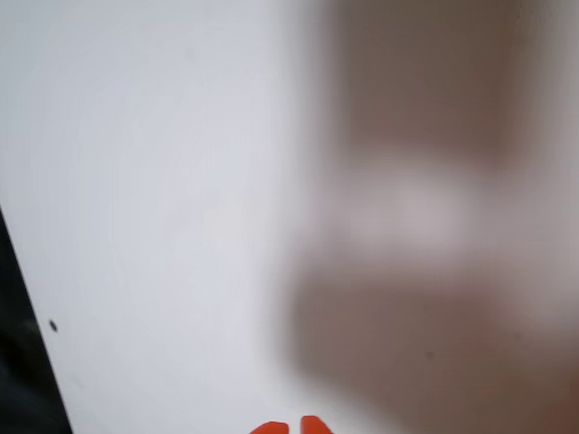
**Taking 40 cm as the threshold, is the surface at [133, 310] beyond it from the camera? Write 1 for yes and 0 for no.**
0

